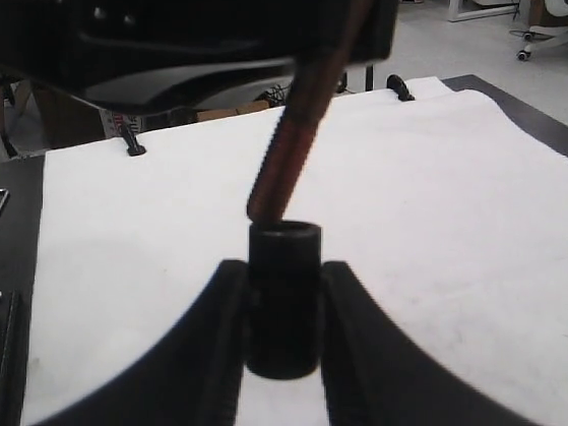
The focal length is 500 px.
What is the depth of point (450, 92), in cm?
76.9
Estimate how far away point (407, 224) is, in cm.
51.1
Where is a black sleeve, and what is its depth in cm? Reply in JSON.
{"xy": [284, 324], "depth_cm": 10.7}
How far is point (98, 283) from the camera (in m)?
0.456
